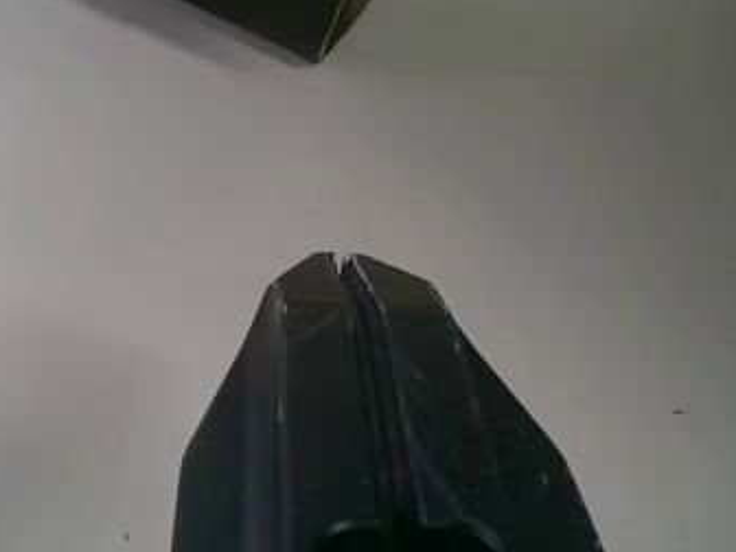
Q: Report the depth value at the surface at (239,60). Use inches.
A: 7 in
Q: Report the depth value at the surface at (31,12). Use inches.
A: 7 in
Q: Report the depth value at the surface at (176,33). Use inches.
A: 7 in
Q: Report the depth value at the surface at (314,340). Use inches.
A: 3 in
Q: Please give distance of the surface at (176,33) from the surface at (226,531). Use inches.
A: 5 in
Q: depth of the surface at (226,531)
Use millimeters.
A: 62 mm
